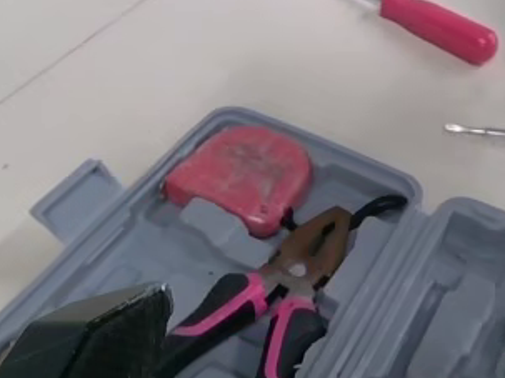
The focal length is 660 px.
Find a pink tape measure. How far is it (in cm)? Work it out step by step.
Position in the image: (244, 165)
Endpoints: (192, 153), (303, 199)
Apparent size = √((303 - 192)² + (199 - 153)²) = 120 px
Physical size ≈ 5.9 cm
Depth = focal length × physical size / apparent size = 660 × 5.9 / 120 = 32.5 cm
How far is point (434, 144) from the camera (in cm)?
37.3
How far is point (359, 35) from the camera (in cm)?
43.5
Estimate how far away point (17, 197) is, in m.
0.32
